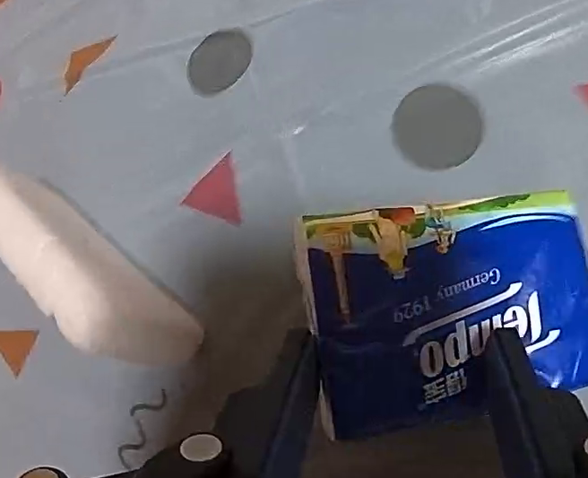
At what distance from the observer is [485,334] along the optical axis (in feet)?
0.404

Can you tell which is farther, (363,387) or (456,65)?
(456,65)

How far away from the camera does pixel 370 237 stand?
0.130 m

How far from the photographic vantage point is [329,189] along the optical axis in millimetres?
191

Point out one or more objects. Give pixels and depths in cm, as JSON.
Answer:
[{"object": "bench", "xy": [503, 1], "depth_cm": 18.4}, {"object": "white sponge block", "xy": [77, 270], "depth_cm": 14.9}, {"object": "blue tissue pack", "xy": [453, 301], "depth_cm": 12.5}]

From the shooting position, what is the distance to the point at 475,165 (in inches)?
6.90

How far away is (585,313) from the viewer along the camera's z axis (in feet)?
0.402

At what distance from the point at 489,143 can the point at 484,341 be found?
0.080m

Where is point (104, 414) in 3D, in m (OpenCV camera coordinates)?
(-0.077, 0.069, 0.203)

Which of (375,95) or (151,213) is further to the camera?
(151,213)

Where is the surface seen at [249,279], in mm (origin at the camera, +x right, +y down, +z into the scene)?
(-16, 14, 194)

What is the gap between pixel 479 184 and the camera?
173 millimetres

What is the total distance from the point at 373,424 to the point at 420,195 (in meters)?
0.084

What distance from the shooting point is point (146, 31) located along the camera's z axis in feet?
0.795

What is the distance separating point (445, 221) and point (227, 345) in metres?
0.096

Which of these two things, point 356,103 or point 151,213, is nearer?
point 356,103

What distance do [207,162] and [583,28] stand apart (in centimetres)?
15.2

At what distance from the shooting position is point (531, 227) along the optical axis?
0.410ft
